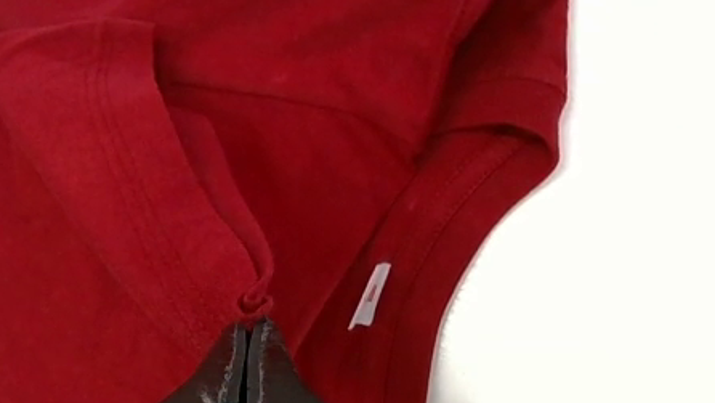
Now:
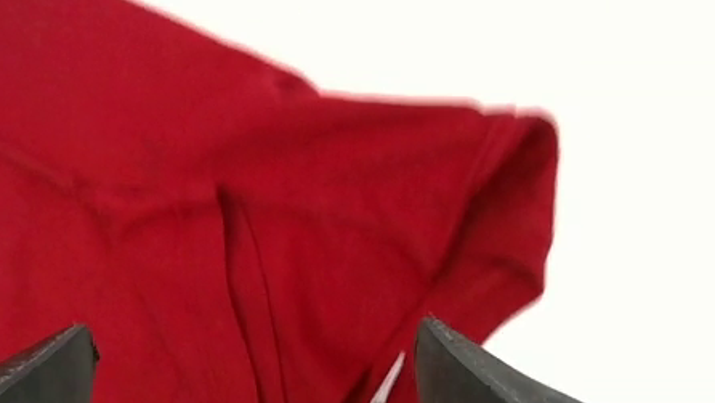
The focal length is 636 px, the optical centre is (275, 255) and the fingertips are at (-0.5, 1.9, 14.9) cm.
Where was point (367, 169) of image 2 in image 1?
[326, 29]
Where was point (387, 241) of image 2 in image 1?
[357, 117]
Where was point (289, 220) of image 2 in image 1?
[239, 107]
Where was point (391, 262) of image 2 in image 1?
[363, 145]
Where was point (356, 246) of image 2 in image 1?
[321, 129]
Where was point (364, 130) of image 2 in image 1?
out of view
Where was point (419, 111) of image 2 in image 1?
out of view
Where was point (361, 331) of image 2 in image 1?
[334, 236]
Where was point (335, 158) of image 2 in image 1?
[287, 19]
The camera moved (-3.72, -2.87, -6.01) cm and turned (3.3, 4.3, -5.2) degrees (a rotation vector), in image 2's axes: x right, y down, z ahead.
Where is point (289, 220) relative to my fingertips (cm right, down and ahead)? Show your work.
Same point in image 1: (239, 107)
Lens distortion: small
With the camera's turn undone = (239, 107) rotated by (-3.3, -4.3, 5.2) degrees = (203, 140)
Disparity in x = 203 - 289 = -86 px
Pixels from centre = 203 - 275 = -72 px
Depth = (focal length · move right - pixels from centre · move ahead) / disparity = (636 · (-3.72) - (-72) · (-6.01)) / (-86) = (-2365.92 - 432.72) / (-86) = -2798.64 / (-86) = 32.5 cm
Right of the camera = (x - centre x) · depth / focal length = (289 - 275) · 32.5 / 636 = 0.7 cm
Down from the camera = (y - centre y) · depth / focal length = (220 - 255) · 32.5 / 636 = -1.8 cm
From the fingertips = (right, down, depth) - fingertips = (0.7, -1.8, 32.5) - (-0.5, 1.9, 14.9) = (1.2, -3.7, 17.6) cm
If I closed now, would that point be between the fingertips? no
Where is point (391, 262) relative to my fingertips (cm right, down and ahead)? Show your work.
Same point in image 1: (363, 145)
Lens distortion: small
With the camera's turn undone = (363, 145) rotated by (-3.3, -4.3, 5.2) degrees = (322, 189)
Disparity in y = 189 - 262 = -73 px
Pixels from centre = 189 - 255 = -66 px
Depth = (focal length · move down - pixels from centre · move ahead) / disparity = (636 · (-2.87) - (-66) · (-6.01)) / (-73) = (-1825.32 - 396.66) / (-73) = -2221.98 / (-73) = 30.4 cm
Right of the camera = (x - centre x) · depth / focal length = (391 - 275) · 30.4 / 636 = 5.5 cm
Down from the camera = (y - centre y) · depth / focal length = (262 - 255) · 30.4 / 636 = 0.3 cm
From the fingertips = (right, down, depth) - fingertips = (5.5, 0.3, 30.4) - (-0.5, 1.9, 14.9) = (6.0, -1.6, 15.5) cm
If I closed now, would that point be between the fingertips? no
